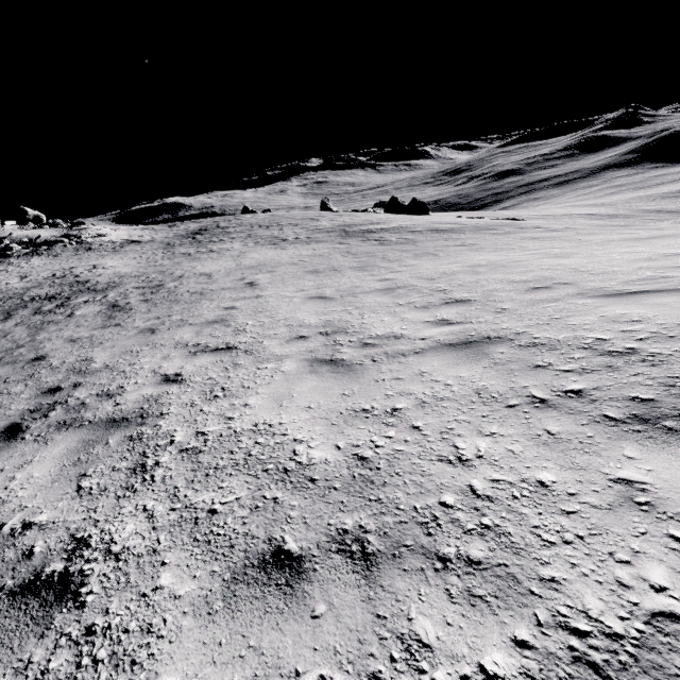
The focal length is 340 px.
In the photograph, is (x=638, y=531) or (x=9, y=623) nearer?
(x=638, y=531)

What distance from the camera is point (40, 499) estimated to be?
277cm

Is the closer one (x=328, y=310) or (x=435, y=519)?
(x=435, y=519)

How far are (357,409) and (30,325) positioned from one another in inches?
569

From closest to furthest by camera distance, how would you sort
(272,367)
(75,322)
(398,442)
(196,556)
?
(196,556), (398,442), (272,367), (75,322)

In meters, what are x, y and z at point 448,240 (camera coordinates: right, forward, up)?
(4.80, 15.00, 4.38)

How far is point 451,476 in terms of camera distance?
6.52ft

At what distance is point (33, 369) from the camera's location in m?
7.01

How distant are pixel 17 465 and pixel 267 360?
113 inches

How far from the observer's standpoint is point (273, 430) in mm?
2924

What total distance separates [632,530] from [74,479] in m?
3.85

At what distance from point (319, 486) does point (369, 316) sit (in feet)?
14.1

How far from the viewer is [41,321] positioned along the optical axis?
1243cm

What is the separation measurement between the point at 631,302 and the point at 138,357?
757 cm

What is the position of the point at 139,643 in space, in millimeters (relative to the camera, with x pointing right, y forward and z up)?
(-881, 1496, -1335)

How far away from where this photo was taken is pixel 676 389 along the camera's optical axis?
224cm

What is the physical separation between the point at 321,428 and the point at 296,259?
13.6 m

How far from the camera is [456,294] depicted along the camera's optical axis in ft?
20.9

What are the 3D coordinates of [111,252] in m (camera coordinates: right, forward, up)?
(-24.33, 36.12, 9.31)

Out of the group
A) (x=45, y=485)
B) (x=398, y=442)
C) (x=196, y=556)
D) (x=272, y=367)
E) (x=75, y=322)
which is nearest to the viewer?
(x=196, y=556)

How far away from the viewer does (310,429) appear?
282cm

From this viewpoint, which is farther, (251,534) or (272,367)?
(272,367)

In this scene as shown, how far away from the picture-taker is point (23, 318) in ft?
45.2
